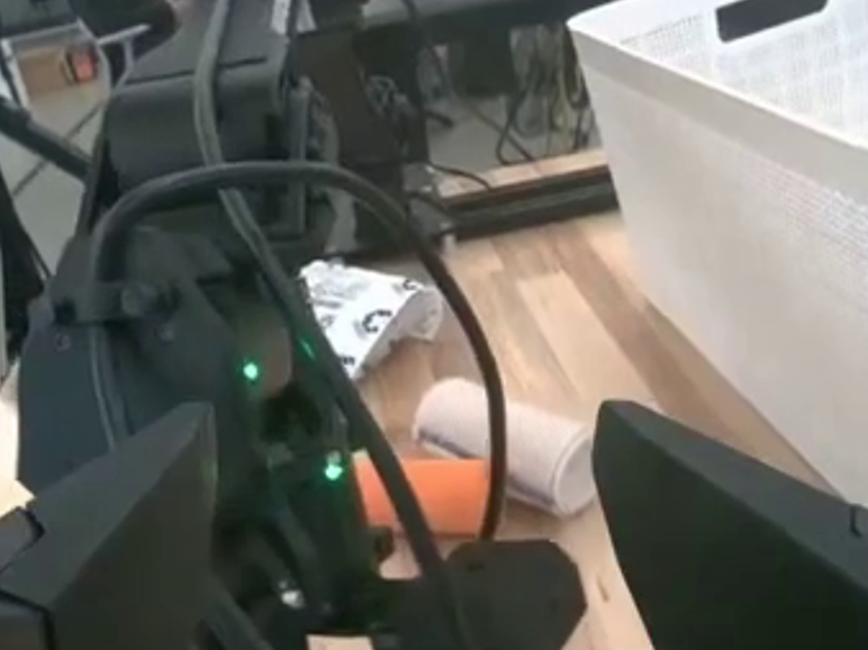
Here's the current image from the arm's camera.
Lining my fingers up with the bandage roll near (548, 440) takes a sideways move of 10.9 centimeters to the right.
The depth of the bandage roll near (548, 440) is 45.3 centimeters.
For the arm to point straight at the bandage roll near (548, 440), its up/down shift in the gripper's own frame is 17.9 centimeters down.
